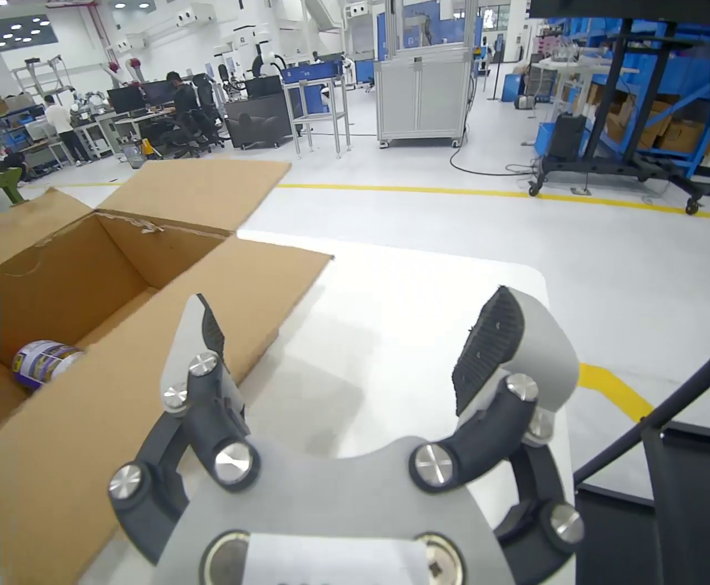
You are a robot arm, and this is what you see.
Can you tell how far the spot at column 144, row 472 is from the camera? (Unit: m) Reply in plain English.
The spot at column 144, row 472 is at a depth of 0.064 m.
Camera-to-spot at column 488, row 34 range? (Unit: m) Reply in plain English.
The camera sees the spot at column 488, row 34 at a depth of 4.360 m.
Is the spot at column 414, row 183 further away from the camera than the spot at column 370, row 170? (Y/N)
N
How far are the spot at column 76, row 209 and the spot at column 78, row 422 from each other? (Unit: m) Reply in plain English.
As the crow flies, the spot at column 76, row 209 to the spot at column 78, row 422 is 0.410 m.
